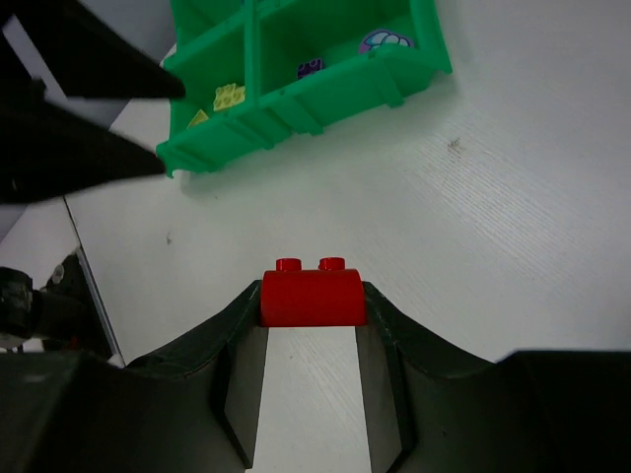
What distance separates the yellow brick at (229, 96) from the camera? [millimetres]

477 millimeters

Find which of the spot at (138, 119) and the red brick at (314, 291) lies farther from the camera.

the spot at (138, 119)

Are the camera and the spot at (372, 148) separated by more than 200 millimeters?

yes

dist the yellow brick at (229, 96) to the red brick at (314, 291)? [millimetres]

417 millimeters

